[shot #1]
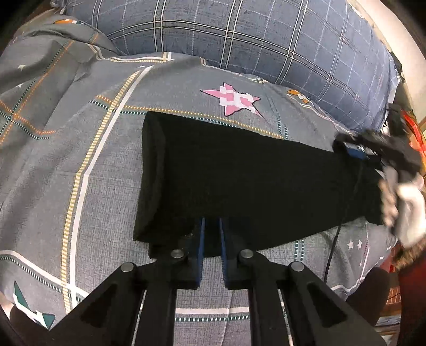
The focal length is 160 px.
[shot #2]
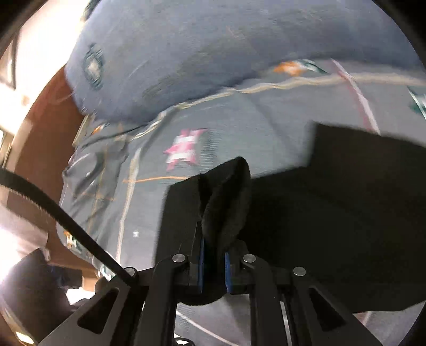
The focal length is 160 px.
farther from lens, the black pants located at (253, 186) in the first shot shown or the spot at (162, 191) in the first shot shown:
black pants located at (253, 186) in the first shot shown
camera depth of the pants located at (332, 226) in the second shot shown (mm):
92
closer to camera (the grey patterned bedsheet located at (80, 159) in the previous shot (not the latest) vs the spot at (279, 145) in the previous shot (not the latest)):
grey patterned bedsheet located at (80, 159) in the previous shot (not the latest)
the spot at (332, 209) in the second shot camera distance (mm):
96
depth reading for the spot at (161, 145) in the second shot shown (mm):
290
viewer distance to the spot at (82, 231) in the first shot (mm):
104
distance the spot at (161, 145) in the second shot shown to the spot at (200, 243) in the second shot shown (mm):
242
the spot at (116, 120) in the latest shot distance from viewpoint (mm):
479
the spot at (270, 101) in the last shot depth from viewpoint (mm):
177
